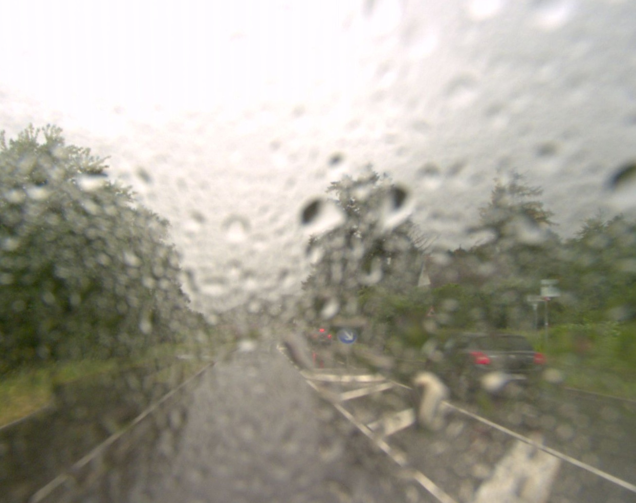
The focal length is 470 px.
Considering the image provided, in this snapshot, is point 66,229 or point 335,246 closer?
point 66,229

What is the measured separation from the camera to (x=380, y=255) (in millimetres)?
59267

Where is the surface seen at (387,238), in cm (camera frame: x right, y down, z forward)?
(792, -113, 5993)

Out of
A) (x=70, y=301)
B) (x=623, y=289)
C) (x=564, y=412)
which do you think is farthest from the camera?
(x=623, y=289)

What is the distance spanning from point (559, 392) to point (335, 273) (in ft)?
154

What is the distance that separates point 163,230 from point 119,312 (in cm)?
3288

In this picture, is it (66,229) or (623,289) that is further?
(623,289)

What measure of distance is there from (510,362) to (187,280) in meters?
52.7

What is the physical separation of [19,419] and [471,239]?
215 ft

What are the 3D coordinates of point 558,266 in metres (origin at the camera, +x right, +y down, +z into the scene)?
(33.13, 2.85, 71.68)

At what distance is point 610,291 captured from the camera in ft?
148

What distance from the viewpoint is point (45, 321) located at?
20974 millimetres

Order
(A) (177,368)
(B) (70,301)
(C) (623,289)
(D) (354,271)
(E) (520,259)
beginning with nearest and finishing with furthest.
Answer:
(A) (177,368)
(B) (70,301)
(C) (623,289)
(D) (354,271)
(E) (520,259)

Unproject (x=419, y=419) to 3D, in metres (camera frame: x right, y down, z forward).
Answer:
(1.83, 3.12, 8.55)

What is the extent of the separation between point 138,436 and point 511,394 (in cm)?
713

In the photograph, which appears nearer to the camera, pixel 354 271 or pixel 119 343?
pixel 119 343

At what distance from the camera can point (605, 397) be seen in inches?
429

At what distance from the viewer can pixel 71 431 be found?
6720 millimetres

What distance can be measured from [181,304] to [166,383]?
48.5 m

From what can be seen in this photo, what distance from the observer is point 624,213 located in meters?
74.6

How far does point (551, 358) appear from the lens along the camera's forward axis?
31.4 feet

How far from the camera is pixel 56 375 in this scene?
14314 millimetres

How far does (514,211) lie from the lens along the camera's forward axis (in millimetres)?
73118
